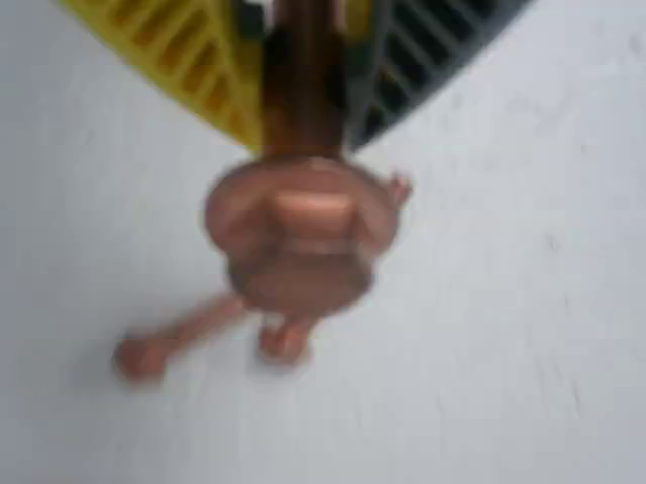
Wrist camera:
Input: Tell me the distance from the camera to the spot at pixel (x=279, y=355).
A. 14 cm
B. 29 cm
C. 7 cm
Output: B
